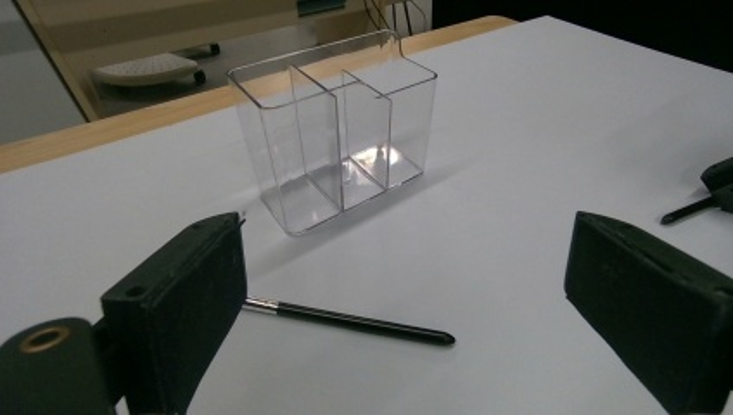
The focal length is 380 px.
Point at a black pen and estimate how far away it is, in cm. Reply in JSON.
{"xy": [356, 324], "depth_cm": 21.3}
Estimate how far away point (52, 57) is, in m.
1.085
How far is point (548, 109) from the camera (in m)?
0.394
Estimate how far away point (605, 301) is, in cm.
8.0
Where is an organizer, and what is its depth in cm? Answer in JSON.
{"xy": [334, 104], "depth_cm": 21.7}
